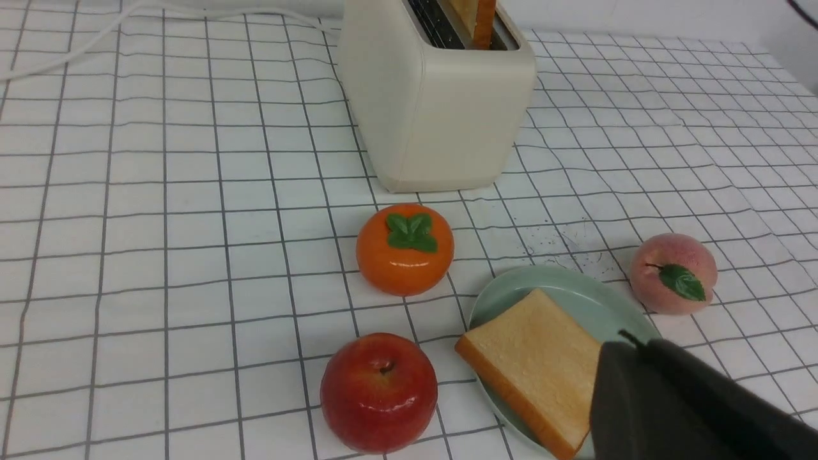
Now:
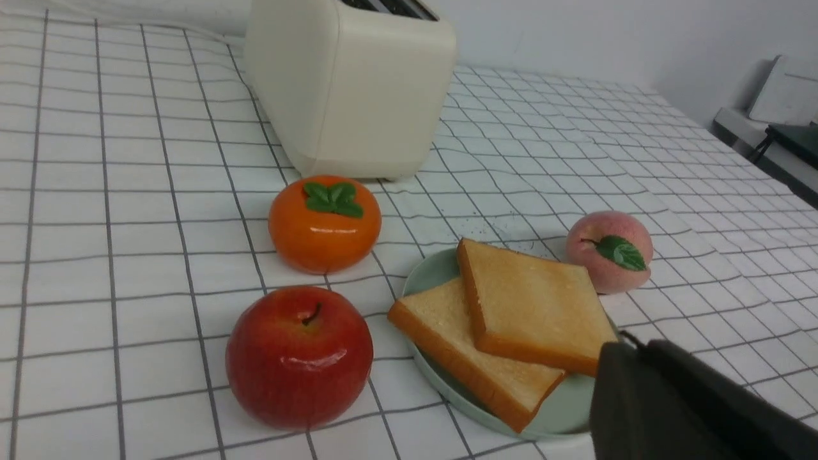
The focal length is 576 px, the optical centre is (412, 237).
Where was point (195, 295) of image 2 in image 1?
[297, 317]
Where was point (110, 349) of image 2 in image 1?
[232, 370]
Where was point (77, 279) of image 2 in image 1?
[204, 303]
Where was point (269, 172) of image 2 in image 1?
[358, 182]
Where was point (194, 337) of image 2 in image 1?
[296, 358]
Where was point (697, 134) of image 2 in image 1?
[805, 105]
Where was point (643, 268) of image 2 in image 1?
[702, 299]
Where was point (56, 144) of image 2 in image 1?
[180, 163]
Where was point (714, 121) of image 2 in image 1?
out of view
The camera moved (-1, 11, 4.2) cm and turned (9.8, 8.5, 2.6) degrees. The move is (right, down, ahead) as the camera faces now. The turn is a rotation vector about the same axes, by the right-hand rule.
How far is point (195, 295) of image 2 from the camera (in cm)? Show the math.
Same point in image 1: (297, 317)
Lens distortion: small
With the camera's turn undone = (297, 317) rotated by (-9.8, -8.5, -2.6) degrees = (204, 435)
Parallax in y = 435 - 295 = 140 px
Pixels from centre = 435 - 237 = 198 px
Depth = (focal length * move down - pixels from centre * move ahead) / parallax = (576 * 11 - 198 * 4.2) / 140 = (6336 - 831.6) / 140 = 5504.4 / 140 = 39.3 cm
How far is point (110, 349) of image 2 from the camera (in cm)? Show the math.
Same point in image 1: (232, 370)
Lens distortion: small
With the camera's turn undone = (232, 370) rotated by (-9.8, -8.5, -2.6) degrees = (128, 503)
Parallax in y = 503 - 349 = 154 px
Pixels from centre = 503 - 237 = 266 px
Depth = (focal length * move down - pixels from centre * move ahead) / parallax = (576 * 11 - 266 * 4.2) / 154 = (6336 - 1117.2) / 154 = 5218.8 / 154 = 33.9 cm
